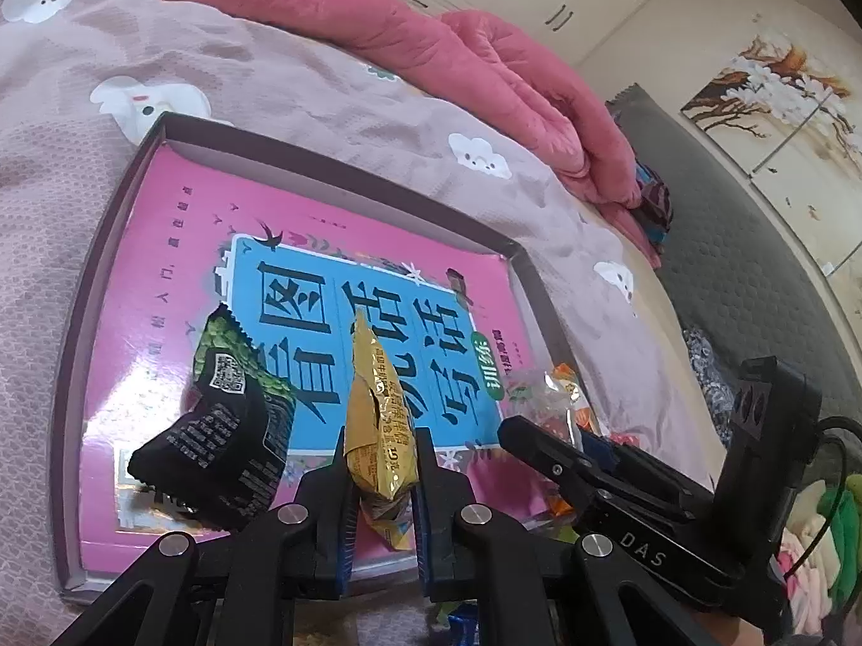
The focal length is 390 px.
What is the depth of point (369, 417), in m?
0.095
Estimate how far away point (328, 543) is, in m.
0.072
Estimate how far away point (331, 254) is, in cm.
22.3
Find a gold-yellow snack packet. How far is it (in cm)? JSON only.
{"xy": [381, 457], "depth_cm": 9.0}
